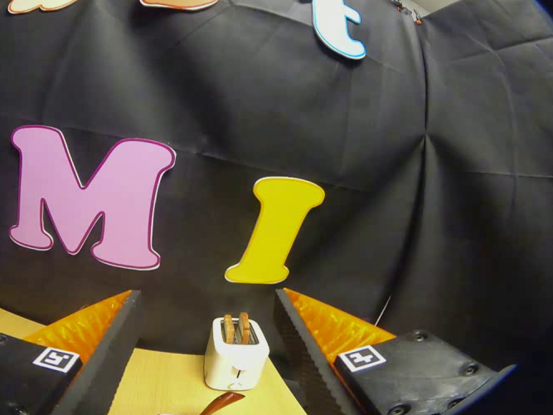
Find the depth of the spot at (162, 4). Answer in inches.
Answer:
About 15.1 in.
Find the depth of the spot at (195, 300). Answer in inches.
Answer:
About 23.1 in.
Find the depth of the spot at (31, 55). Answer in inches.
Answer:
About 10.8 in.
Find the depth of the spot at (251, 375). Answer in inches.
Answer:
About 19.0 in.
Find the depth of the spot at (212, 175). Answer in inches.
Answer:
About 20.3 in.
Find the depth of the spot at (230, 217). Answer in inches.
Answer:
About 21.8 in.
